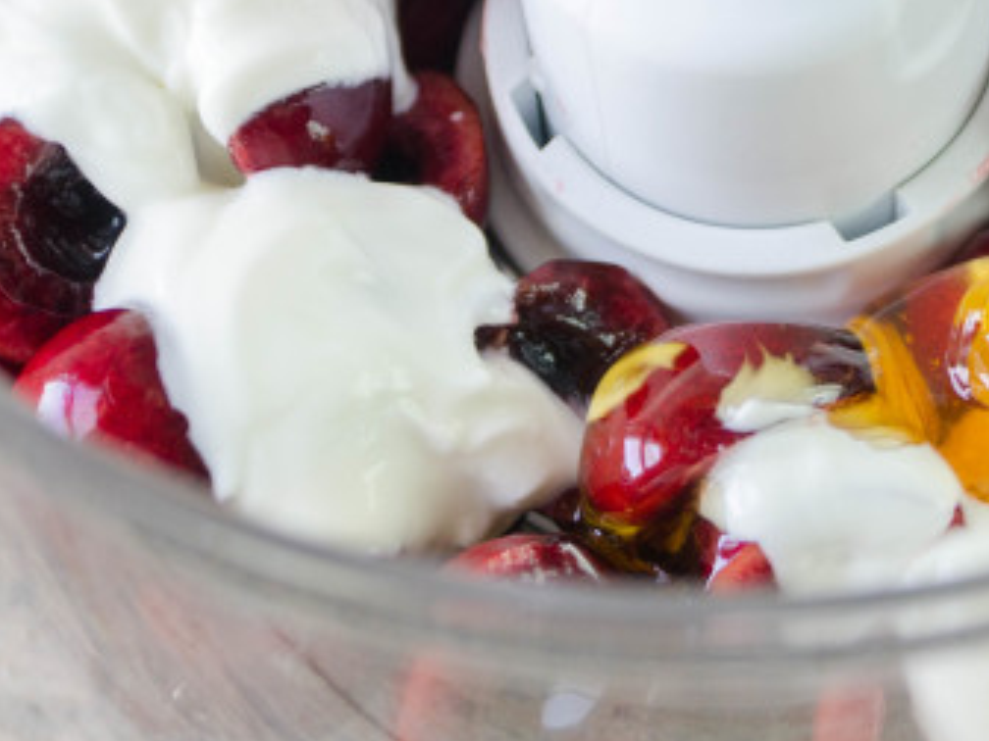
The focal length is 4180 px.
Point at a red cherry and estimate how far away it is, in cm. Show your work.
Pixel: (687, 416)
Edges: (584, 495), (816, 324)
Apparent span = √((816 - 584)² + (495 - 324)²) = 288 px
True span ≈ 2.4 cm
Distance = focal length × true span / apparent span = 4180 × 2.4 / 288 = 34.8 cm
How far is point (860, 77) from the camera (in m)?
0.358
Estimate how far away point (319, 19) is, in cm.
37.2
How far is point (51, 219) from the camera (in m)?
0.368
